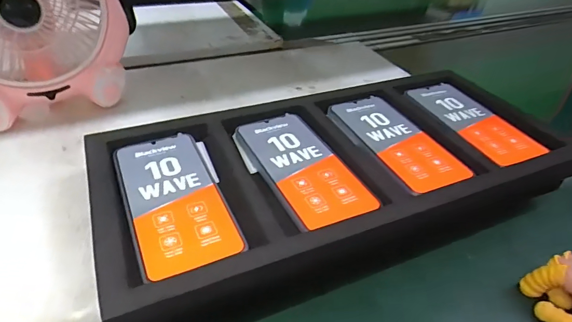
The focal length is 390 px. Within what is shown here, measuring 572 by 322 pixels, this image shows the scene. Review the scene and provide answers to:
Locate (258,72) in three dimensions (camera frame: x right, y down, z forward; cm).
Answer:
(-4.8, -15.4, 67.8)

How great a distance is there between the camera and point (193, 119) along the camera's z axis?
430 mm

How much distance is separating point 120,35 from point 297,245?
40.6 centimetres

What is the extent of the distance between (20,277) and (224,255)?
0.609 ft

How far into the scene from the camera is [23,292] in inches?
12.61

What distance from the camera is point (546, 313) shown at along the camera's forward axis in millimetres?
333

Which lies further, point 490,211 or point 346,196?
point 490,211

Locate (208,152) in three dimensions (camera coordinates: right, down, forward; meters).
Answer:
(-0.082, -0.009, 0.412)

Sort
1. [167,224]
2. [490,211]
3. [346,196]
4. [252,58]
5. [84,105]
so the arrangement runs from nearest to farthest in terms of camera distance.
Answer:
[167,224] → [346,196] → [490,211] → [84,105] → [252,58]

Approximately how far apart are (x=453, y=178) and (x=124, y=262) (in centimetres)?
29.6

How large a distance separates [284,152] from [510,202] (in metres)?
0.239

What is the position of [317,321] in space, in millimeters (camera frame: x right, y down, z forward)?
(27, 136, 329)

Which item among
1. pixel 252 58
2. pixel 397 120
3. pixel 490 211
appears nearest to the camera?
pixel 490 211

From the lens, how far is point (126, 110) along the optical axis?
545 mm

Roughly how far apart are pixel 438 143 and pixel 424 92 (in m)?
0.114

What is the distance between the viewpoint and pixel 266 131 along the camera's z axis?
42.5 cm

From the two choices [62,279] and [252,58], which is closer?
[62,279]

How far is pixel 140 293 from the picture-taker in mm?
257

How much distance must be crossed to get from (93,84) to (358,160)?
0.370m

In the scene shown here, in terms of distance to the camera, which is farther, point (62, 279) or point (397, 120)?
point (397, 120)

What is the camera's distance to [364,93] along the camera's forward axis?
49.5 cm

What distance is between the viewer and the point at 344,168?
1.248ft

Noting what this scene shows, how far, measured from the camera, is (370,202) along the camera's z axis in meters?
0.340
